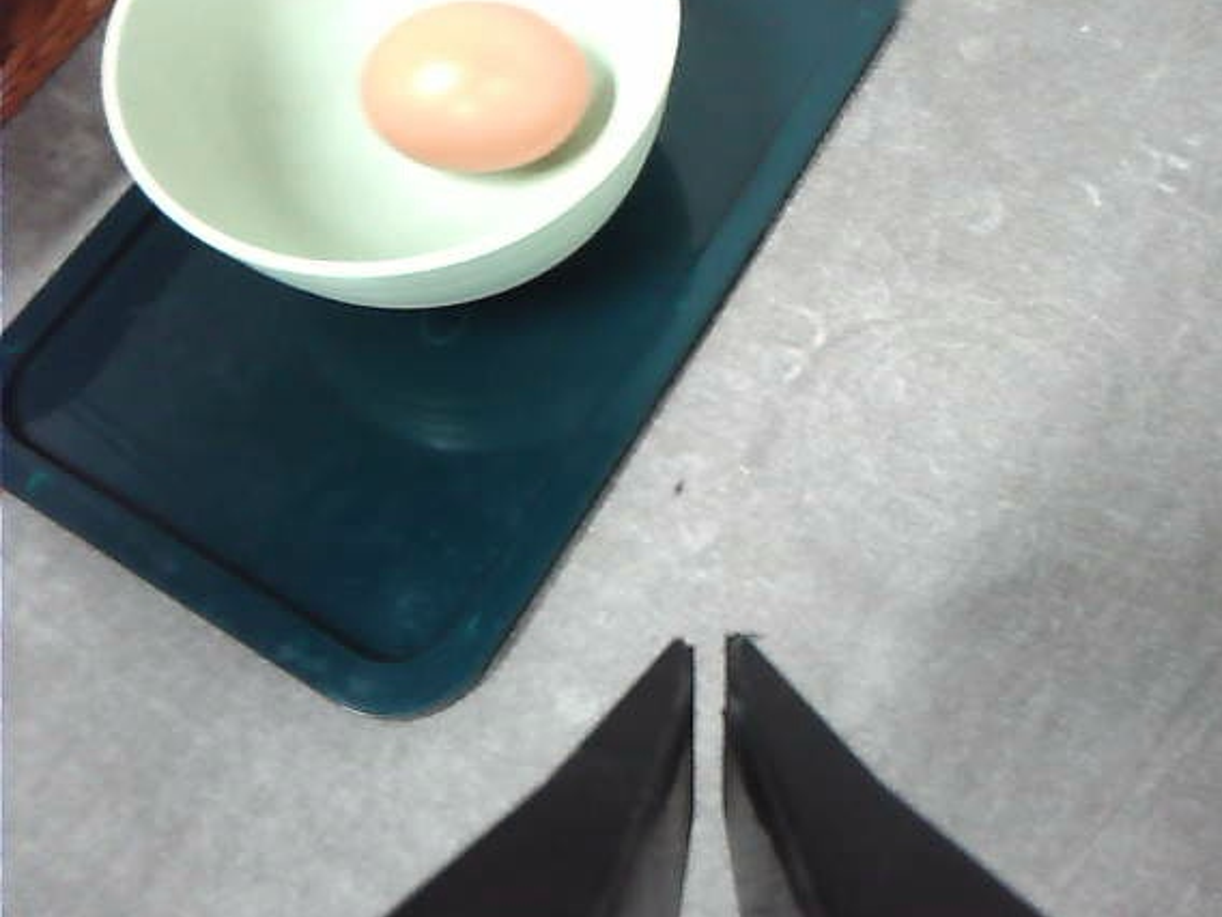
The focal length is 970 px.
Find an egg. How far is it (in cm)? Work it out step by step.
Position in the image: (476, 87)
Endpoints: (360, 87), (594, 87)
Apparent size = 594 - 360 = 234 px
Actual size ≈ 6.1 cm
Distance from the camera = focal length × actual size / apparent size = 970 × 6.1 / 234 = 25.3 cm
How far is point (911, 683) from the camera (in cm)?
23.6
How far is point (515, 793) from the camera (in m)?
0.230
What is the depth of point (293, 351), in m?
0.265
